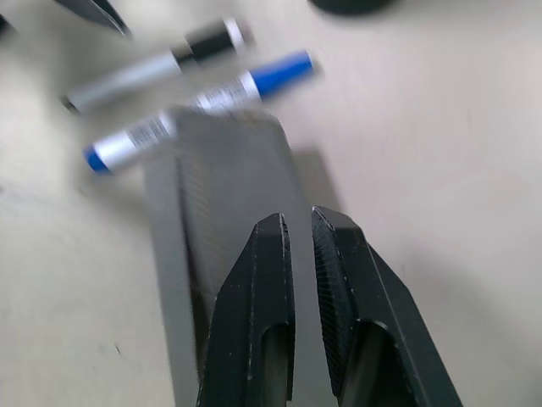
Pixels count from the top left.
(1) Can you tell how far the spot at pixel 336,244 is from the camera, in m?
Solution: 0.073
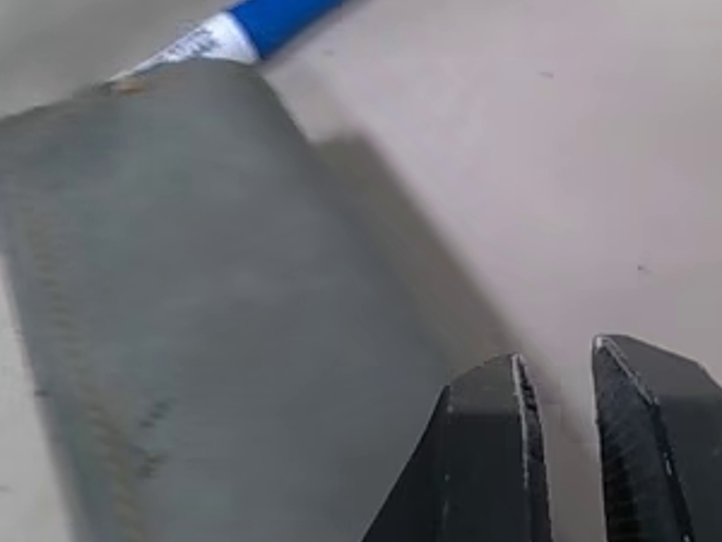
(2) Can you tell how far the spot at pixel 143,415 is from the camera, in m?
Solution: 0.142
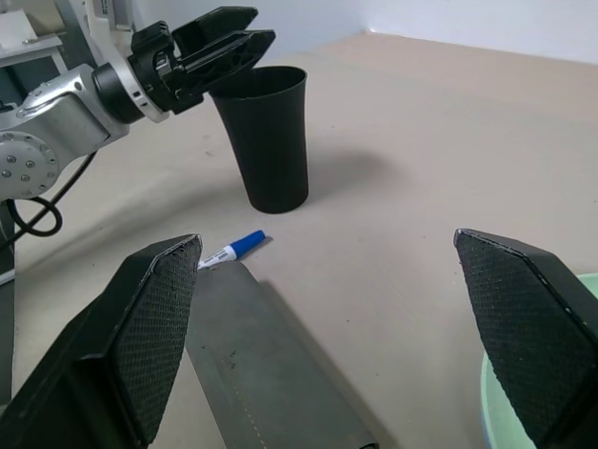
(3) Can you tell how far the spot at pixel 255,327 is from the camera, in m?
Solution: 0.229
